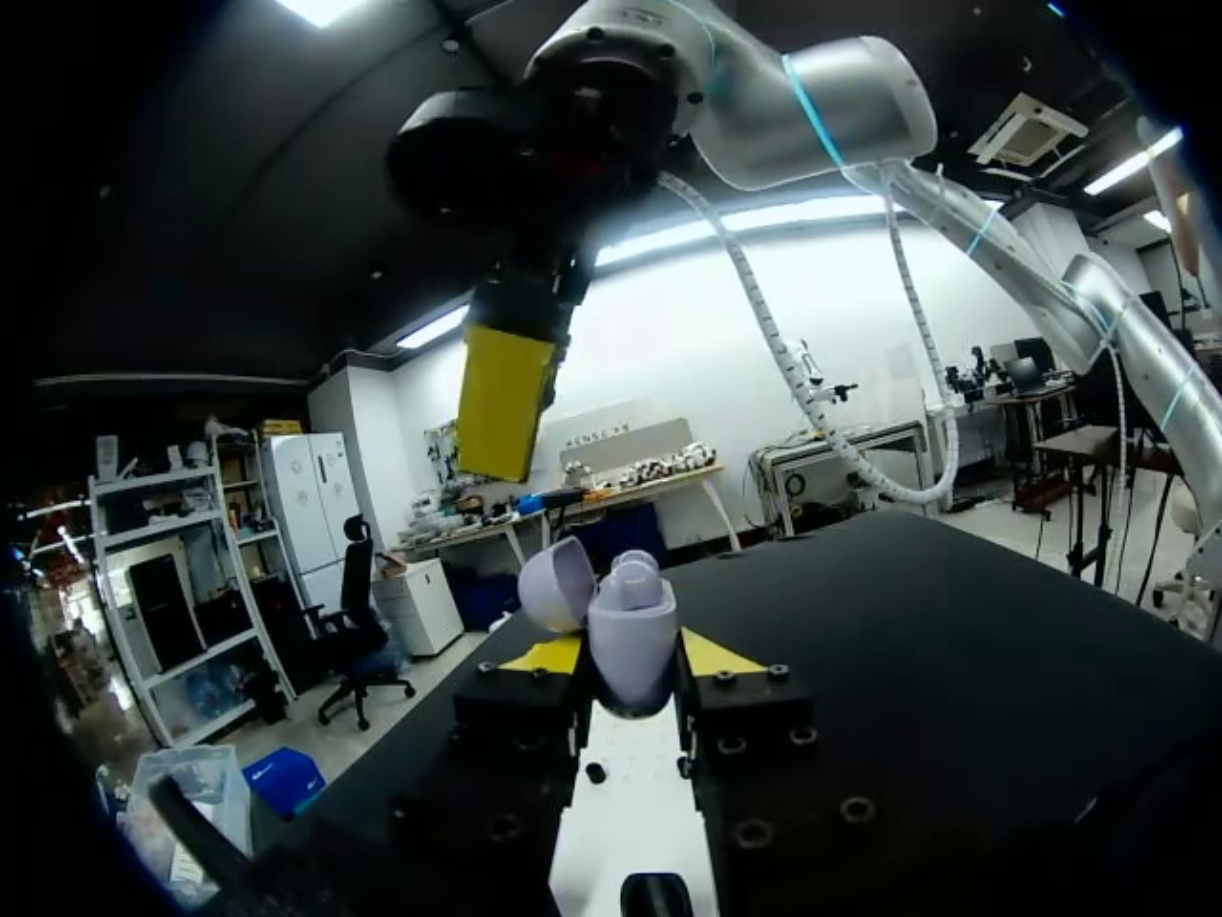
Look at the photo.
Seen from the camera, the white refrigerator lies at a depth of 240.9 cm.
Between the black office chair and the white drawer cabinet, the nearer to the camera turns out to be the black office chair.
